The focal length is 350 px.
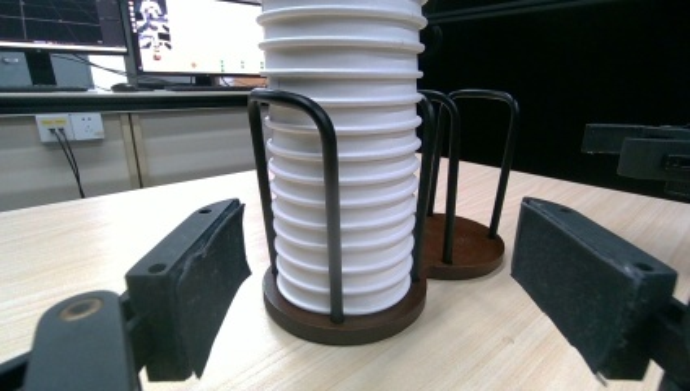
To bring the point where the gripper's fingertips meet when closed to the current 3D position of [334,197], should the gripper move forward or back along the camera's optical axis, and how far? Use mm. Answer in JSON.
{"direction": "forward", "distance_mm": 48}

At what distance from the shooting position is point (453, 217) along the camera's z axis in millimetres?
246

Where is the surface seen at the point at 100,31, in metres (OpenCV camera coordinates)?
(-1.027, -0.687, 1.466)

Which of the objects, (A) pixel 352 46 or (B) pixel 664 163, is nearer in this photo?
(A) pixel 352 46

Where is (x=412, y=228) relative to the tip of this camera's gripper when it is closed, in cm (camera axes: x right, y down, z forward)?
(3.2, 1.3, 10.7)

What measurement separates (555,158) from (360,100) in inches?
39.38

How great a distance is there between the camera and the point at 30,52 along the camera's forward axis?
54.06 inches

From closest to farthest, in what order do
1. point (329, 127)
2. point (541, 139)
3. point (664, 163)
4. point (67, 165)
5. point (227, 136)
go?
point (329, 127) → point (664, 163) → point (541, 139) → point (67, 165) → point (227, 136)

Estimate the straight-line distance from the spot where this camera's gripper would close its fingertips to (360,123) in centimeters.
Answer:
6.6

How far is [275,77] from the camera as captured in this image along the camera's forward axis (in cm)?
16.9

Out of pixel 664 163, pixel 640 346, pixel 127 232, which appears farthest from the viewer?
pixel 127 232

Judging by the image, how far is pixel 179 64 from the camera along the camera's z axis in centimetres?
164.7

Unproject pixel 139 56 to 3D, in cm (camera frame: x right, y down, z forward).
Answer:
(-90.7, -61.5, 154.2)

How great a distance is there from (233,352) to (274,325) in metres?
0.03

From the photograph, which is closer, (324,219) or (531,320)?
(324,219)

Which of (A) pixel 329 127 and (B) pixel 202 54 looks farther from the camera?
(B) pixel 202 54

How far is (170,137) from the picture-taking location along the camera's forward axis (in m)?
1.42

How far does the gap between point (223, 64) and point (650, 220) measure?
1827 mm

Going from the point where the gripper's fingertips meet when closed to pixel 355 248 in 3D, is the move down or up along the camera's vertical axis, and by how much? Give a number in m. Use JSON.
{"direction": "down", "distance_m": 0.020}

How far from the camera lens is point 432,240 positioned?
29.2 cm

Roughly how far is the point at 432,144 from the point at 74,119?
1.38 m

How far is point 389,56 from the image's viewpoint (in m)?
0.16

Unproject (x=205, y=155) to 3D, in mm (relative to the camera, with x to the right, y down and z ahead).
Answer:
(-605, -175, 1530)

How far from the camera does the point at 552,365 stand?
17.8cm

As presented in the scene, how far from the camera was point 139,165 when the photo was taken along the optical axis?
137.0cm

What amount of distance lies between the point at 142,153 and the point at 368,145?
1451 millimetres

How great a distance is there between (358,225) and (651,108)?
2.999 feet
